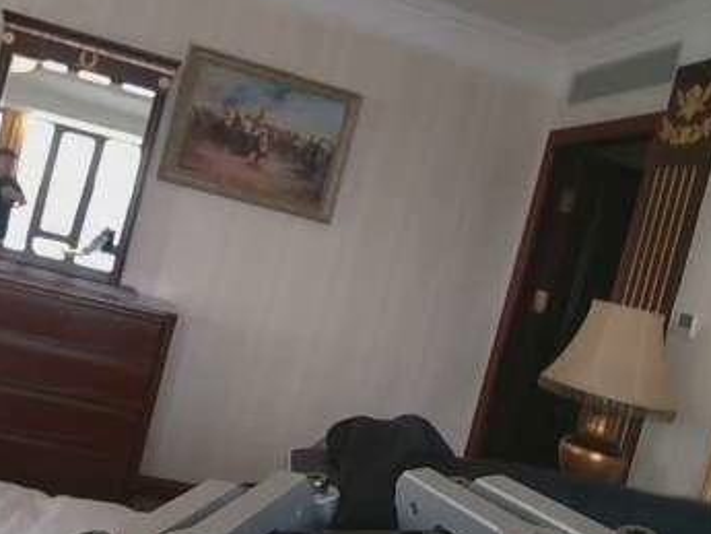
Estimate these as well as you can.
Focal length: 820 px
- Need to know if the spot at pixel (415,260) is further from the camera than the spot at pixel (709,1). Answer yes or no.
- Yes
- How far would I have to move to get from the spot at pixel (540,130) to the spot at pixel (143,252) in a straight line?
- approx 198 cm
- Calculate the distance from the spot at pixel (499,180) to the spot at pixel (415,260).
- Around 57 cm, point to point.
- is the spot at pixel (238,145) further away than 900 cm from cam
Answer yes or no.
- No
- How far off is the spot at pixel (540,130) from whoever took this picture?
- About 400 cm.
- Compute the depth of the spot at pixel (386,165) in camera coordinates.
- Approximately 378 cm.
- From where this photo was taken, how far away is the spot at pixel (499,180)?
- Roughly 396 cm from the viewpoint.
